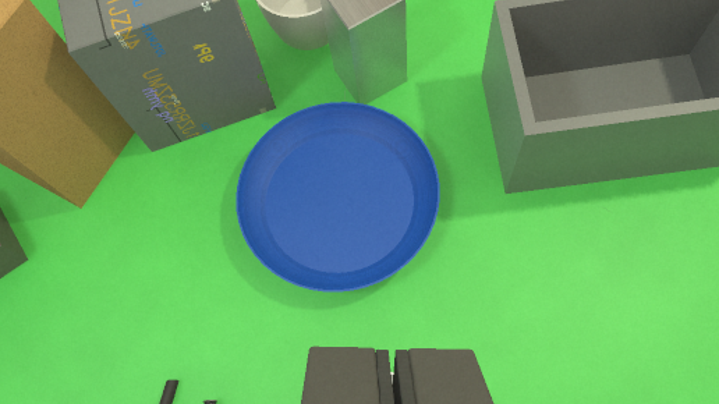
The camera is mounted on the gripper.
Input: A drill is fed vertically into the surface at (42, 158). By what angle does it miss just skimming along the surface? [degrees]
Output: ~0°
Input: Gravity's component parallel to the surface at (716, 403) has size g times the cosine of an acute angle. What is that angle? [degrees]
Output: ~90°
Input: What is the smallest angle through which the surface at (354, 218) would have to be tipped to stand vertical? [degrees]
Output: ~90°
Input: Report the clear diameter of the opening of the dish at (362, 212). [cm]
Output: ~11.8 centimeters
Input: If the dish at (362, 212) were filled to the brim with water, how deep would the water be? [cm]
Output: ~1.4 centimeters
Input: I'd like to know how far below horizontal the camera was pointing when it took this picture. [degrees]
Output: ~68°
